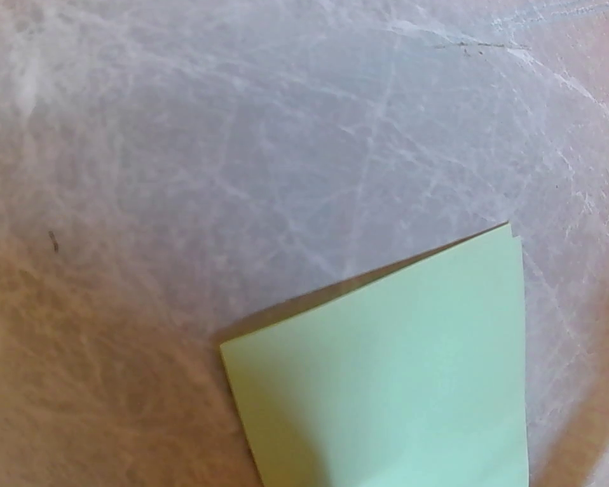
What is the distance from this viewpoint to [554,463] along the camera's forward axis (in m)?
0.158

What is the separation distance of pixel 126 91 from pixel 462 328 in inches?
3.93

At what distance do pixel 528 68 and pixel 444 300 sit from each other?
9.6 cm

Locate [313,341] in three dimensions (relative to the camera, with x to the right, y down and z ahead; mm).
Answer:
(2, 20, 85)

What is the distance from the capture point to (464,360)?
11.1 cm

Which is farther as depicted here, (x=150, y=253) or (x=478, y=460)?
(x=478, y=460)

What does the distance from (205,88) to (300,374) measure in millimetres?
59

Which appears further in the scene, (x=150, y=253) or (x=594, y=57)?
(x=594, y=57)

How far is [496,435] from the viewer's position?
0.406 ft

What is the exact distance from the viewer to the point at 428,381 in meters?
0.104

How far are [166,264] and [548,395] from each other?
155mm

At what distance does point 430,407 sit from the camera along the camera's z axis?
0.105m

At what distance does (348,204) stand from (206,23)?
0.155 feet

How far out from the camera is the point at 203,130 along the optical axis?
0.237ft

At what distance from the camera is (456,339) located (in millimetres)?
109

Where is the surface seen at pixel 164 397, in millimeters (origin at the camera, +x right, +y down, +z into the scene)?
(-25, 27, 69)

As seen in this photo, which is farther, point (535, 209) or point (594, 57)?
point (594, 57)

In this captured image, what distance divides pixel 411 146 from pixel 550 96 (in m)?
0.089

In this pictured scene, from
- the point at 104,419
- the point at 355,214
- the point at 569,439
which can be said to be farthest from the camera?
the point at 569,439

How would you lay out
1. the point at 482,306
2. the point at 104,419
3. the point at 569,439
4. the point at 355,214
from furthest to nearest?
the point at 569,439, the point at 482,306, the point at 355,214, the point at 104,419

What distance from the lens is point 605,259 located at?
173 mm

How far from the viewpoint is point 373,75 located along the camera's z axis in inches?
3.63

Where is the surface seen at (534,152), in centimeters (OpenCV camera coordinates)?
(7.9, -3.4, 13.0)
